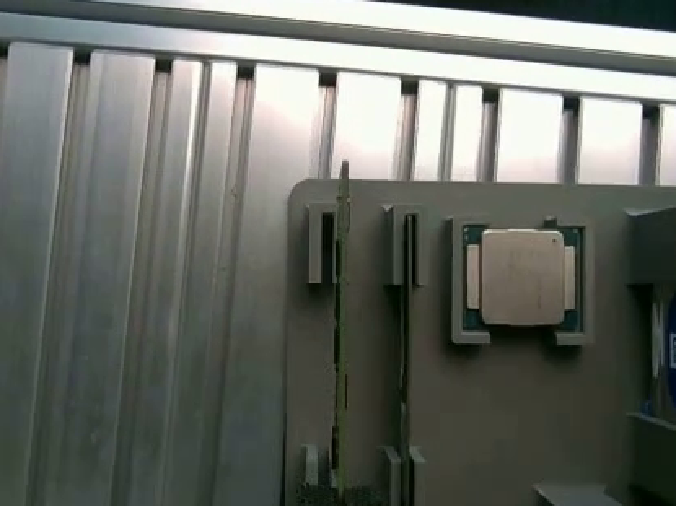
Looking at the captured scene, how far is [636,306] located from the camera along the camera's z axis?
0.307m

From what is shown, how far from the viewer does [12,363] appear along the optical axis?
29.2 cm

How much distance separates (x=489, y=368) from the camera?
0.982 feet

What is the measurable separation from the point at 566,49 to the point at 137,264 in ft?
0.764

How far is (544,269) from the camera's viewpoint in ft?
0.954

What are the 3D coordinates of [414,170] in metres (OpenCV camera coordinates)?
(0.036, -0.040, 0.311)

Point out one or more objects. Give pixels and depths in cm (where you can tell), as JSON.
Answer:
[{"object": "ribbed metal table", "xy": [114, 355], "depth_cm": 29.6}, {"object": "grey holder", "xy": [505, 436], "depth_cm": 29.8}, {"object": "ram", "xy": [344, 355]}, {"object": "silver processor", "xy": [522, 282], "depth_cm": 29.0}]

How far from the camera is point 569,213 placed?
308 millimetres

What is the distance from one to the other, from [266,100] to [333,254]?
3.35 inches

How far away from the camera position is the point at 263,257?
0.303m

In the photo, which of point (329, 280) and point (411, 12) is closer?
point (329, 280)

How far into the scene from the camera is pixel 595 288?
0.306 metres

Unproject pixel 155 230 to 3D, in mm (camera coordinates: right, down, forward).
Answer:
(-87, -11, 302)

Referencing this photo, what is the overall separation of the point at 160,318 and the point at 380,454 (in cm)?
12.0

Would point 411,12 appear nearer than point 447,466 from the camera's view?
No

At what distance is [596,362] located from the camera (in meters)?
0.304

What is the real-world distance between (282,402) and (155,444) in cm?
6.3
